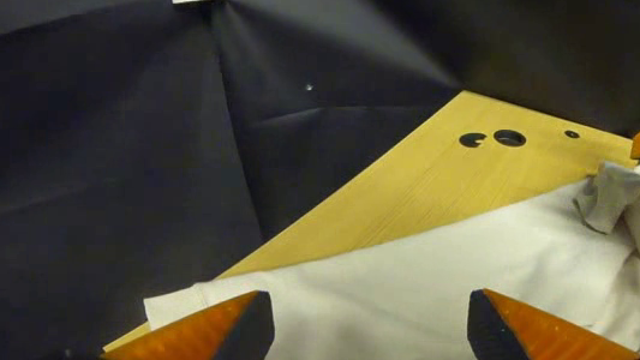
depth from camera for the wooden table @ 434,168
Depth: 50 centimetres.
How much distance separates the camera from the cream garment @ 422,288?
About 34 centimetres.
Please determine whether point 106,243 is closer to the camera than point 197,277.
yes
